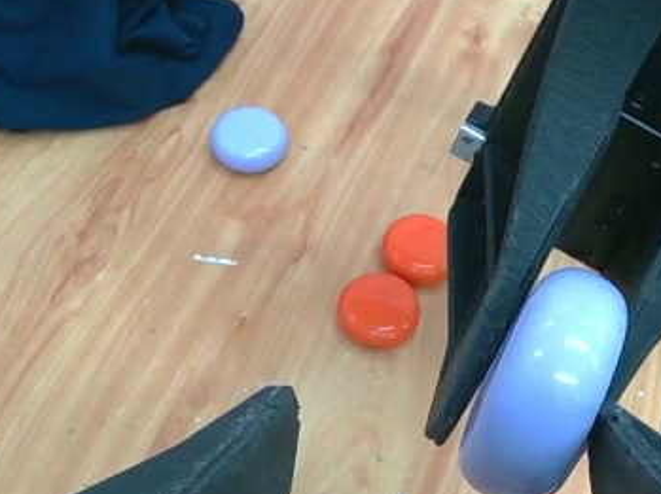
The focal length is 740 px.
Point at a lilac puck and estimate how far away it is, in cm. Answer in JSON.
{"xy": [249, 139], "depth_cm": 48.2}
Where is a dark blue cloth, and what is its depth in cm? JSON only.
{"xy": [35, 8], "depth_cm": 44.3}
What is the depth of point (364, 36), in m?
0.576
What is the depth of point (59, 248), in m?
0.442
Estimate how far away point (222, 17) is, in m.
0.531
